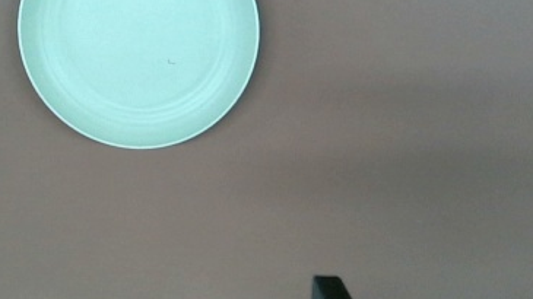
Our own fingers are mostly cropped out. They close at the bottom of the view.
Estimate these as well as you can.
would 50 centimeters of forward travel leave the gripper short of the green plate located at (140,28) Answer: No.
How far must the end effector travel sideways and vertically to aim directly at the green plate located at (140,28)? Answer in a sentence. Answer: Shift it 3.1 centimeters left and 6.7 centimeters up.
